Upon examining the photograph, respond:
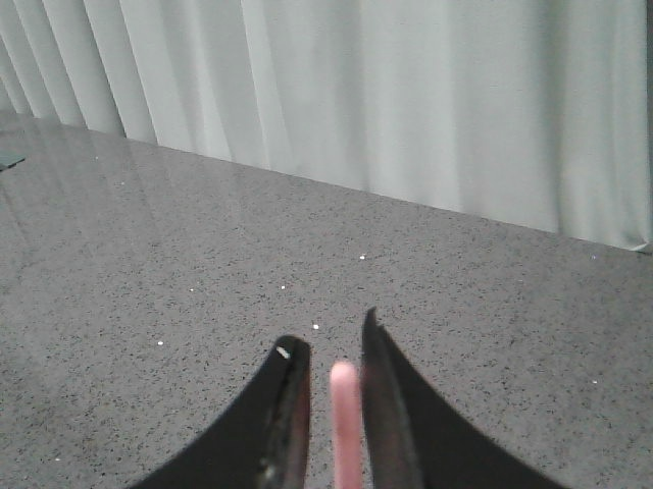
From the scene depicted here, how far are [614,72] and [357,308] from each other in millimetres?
315

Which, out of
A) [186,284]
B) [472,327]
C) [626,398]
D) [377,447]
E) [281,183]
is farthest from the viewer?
[281,183]

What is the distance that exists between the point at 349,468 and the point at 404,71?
1.690ft

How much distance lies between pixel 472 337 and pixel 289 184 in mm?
394

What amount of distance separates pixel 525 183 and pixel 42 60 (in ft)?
3.29

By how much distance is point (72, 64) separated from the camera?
101.0cm

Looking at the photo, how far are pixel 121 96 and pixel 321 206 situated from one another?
532mm

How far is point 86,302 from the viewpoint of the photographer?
21.44 inches

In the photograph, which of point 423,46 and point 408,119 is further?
point 408,119

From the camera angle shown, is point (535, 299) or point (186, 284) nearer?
point (535, 299)

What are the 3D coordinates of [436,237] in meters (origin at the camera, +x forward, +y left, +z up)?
(0.580, -0.130, -0.006)

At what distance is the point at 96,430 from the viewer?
0.40m

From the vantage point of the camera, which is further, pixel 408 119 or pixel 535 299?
pixel 408 119

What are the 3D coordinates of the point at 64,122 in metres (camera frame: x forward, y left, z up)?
(1.145, 0.584, 0.249)

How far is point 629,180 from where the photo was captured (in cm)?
48.7

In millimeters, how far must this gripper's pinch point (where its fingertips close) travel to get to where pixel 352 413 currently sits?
36

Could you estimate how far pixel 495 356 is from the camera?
417 millimetres

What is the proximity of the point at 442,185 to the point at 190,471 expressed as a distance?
0.59 m

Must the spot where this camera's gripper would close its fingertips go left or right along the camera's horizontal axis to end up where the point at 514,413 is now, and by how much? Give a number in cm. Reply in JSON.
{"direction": "right", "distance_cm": 13.6}

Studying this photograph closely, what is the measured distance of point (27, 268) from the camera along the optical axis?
2.033 feet

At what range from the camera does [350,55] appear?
0.62m

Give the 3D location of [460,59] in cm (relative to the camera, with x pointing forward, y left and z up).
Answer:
(53.1, -14.4, 18.2)

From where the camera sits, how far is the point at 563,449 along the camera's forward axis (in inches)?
13.36

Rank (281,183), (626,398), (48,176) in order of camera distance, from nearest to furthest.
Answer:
(626,398), (281,183), (48,176)

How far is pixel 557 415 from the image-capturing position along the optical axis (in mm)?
363

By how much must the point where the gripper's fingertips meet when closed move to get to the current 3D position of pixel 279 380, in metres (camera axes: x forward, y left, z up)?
(-0.027, 0.011, 0.006)

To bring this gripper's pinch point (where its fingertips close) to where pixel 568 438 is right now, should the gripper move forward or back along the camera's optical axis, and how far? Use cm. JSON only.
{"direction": "forward", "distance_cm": 22.9}
